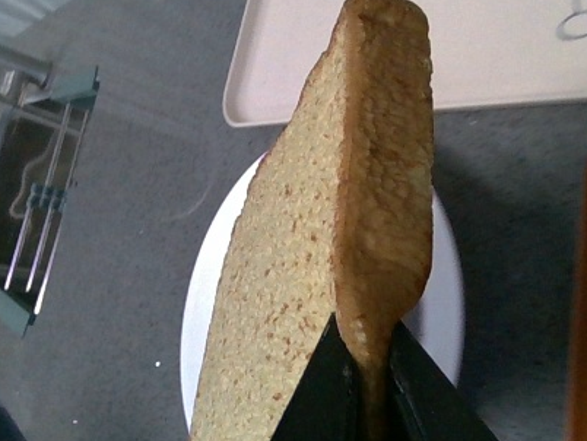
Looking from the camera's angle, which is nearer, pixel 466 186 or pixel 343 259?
pixel 343 259

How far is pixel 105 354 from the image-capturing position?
579 mm

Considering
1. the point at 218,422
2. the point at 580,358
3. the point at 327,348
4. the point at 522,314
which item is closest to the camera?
the point at 327,348

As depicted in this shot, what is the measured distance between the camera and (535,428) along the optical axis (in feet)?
0.796

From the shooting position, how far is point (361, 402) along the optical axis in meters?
0.081

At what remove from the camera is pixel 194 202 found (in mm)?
509

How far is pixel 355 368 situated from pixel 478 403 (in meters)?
0.206

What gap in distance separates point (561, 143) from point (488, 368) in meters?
0.107

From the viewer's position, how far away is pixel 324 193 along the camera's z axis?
0.105 metres

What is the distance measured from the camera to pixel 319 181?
0.110m

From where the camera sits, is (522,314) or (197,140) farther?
(197,140)

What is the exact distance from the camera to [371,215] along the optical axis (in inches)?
3.66

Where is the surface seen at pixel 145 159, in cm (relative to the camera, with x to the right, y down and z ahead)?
(-15.6, -6.4, 61.2)

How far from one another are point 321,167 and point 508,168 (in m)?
0.196

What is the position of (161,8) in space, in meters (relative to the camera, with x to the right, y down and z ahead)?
(-0.156, -0.251, 0.678)

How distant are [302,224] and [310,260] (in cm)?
1.2

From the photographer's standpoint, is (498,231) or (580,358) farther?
(498,231)

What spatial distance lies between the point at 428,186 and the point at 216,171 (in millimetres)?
406

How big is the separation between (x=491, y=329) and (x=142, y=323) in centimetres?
35.3

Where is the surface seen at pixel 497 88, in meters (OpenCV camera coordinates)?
(0.103, -0.067, 0.290)

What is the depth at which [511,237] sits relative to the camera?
0.269 m

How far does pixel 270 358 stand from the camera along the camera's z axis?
0.126 meters

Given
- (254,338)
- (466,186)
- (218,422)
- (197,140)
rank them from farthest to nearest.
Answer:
(197,140)
(466,186)
(218,422)
(254,338)
